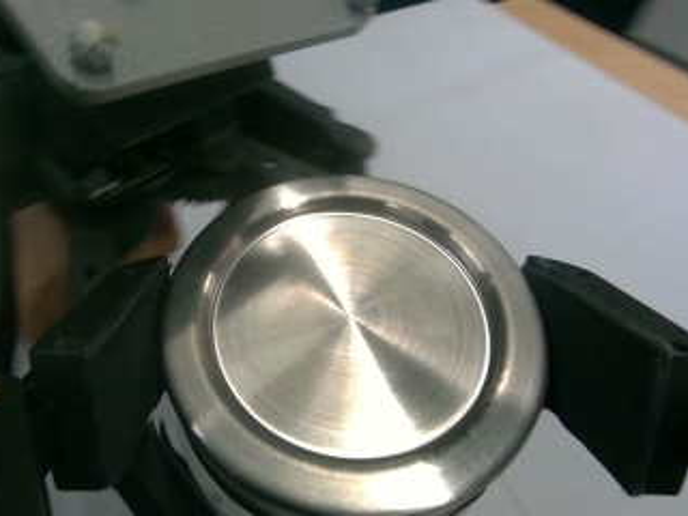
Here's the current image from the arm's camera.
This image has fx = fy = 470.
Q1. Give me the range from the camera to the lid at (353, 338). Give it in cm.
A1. Seen from the camera, the lid at (353, 338) lies at a depth of 8.2 cm.

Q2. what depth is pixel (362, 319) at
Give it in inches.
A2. Pixel (362, 319) lies at roughly 3.3 in from the camera.

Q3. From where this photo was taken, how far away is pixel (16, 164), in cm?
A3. The estimated depth of pixel (16, 164) from the camera is 12.0 cm.

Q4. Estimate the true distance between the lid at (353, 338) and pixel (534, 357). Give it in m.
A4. The lid at (353, 338) and pixel (534, 357) are 0.031 m apart.

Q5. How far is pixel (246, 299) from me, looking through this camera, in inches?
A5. The estimated depth of pixel (246, 299) from the camera is 3.3 in.

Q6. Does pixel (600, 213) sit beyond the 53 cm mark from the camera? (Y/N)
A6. N

